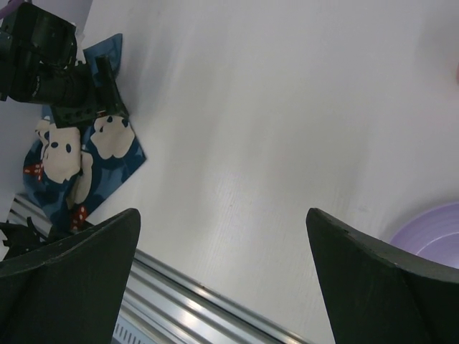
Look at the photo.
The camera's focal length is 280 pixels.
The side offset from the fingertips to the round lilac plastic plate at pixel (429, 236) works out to 8.5 inches to the right.
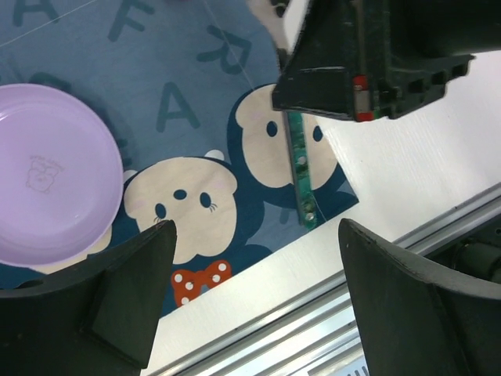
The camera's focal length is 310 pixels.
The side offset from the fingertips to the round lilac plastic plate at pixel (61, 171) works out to 8.9 inches to the left.
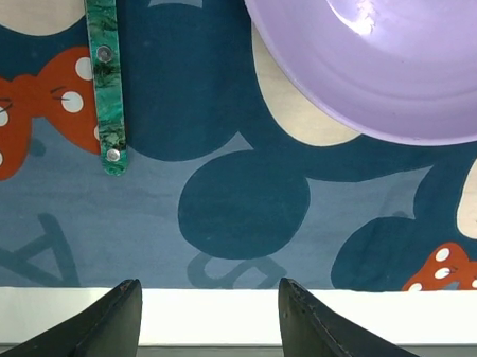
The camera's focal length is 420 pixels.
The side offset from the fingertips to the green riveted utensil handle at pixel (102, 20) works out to 1.7 inches to the left.
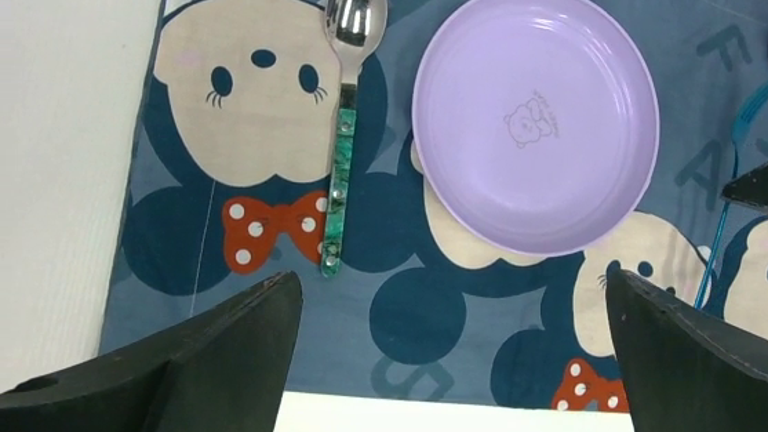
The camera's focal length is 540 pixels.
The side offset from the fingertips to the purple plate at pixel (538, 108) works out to 2.6 inches to the right.
